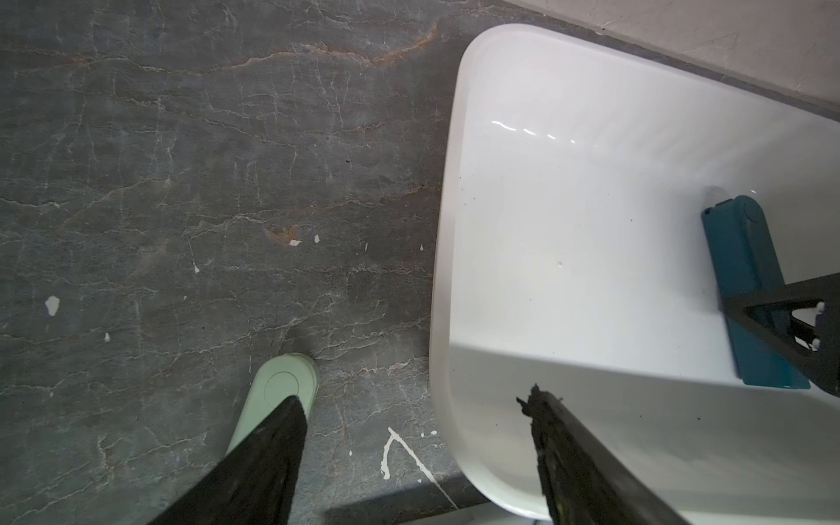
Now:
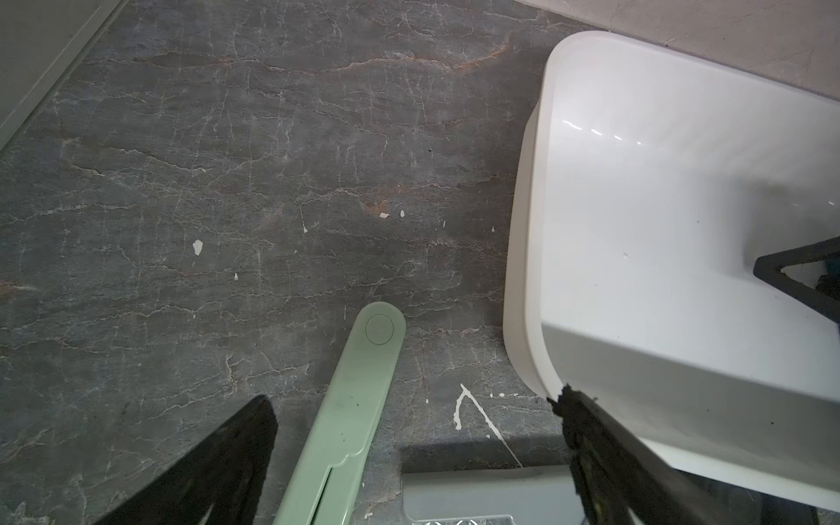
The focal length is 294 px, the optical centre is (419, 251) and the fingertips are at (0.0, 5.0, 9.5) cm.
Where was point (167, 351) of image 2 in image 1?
[15, 444]
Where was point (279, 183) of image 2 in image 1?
[161, 215]
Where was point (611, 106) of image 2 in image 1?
[540, 104]
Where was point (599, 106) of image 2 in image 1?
[526, 105]
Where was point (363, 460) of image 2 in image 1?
out of view
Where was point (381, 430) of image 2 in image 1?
[297, 495]
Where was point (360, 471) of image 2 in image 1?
out of view
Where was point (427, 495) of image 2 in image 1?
out of view
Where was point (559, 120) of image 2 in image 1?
[485, 121]
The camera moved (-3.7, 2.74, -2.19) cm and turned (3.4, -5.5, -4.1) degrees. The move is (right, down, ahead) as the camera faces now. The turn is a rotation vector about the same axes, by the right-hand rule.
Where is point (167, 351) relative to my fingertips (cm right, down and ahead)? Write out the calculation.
Same point in image 1: (15, 444)
Lens distortion: small
Corrected for the turn = (15, 444) rotated by (-3.4, 5.5, 4.1) degrees = (64, 419)
Shift in x = 64 - 167 = -103 px
Pixels from centre = 64 - 419 = -355 px
Depth = (focal length × move right - pixels from centre × move ahead) / shift = (294 × (-3.7) - (-355) × (-2.19)) / (-103) = (-1087.8 - 777.45) / (-103) = -1865.25 / (-103) = 18.1 cm
Right of the camera ≈ -15.5 cm
Down from the camera ≈ 5.8 cm
Offset = (right, down, depth) - fingertips = (-15.5, 5.8, 18.1) - (0.0, 5.0, 9.5) = (-15.5, 0.8, 8.6) cm
Between the fingers? no
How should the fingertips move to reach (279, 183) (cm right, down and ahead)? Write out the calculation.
Same point in image 1: (161, 215)
Lens distortion: small
Corrected for the turn = (161, 215) rotated by (-3.4, 5.5, 4.1) degrees = (211, 219)
Shift in x = 211 - 279 = -68 px
Pixels from centre = 211 - 419 = -208 px
Depth = (focal length × move right - pixels from centre × move ahead) / shift = (294 × (-3.7) - (-208) × (-2.19)) / (-68) = (-1087.8 - 455.52) / (-68) = -1543.32 / (-68) = 22.7 cm
Right of the camera ≈ -10.8 cm
Down from the camera ≈ -4.9 cm
Offset = (right, down, depth) - fingertips = (-10.8, -4.9, 22.7) - (0.0, 5.0, 9.5) = (-10.8, -9.9, 13.2) cm
Between the fingers? no
